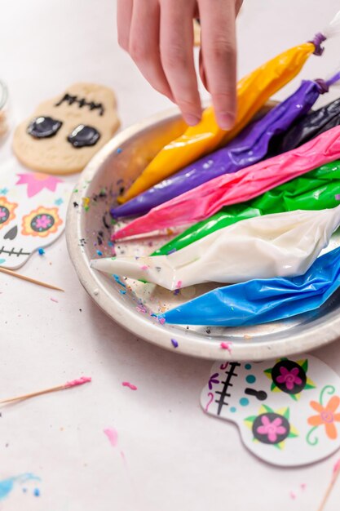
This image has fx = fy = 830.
<question>How much distance separates the camera from the black icing eye at (44, 127)?
[A] 226 centimeters
[B] 121 centimeters
[C] 65 centimeters</question>
<answer>[C] 65 centimeters</answer>
<question>The black icing eye at (44, 127) length?
[A] 5 centimeters
[B] 3 centimeters</question>
<answer>[B] 3 centimeters</answer>
